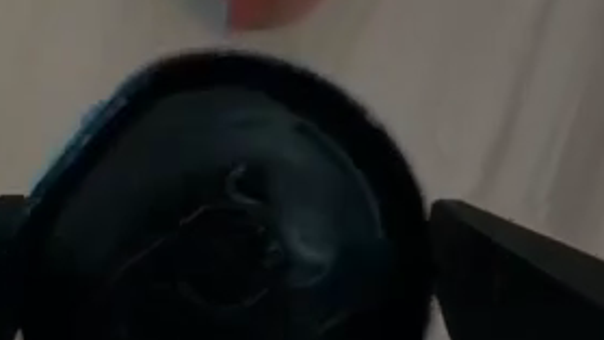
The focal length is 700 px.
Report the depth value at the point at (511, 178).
~0.31 metres
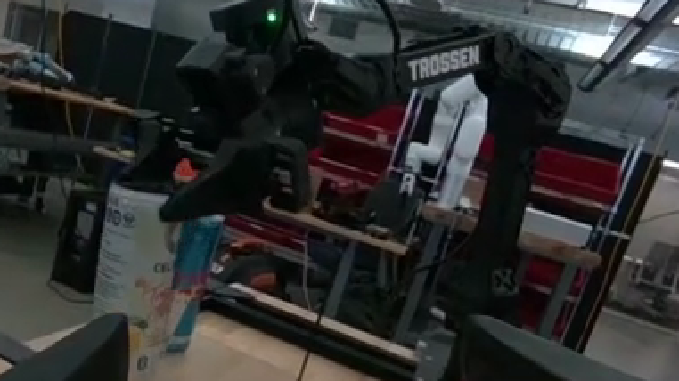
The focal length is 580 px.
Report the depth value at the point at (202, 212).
~0.41 metres
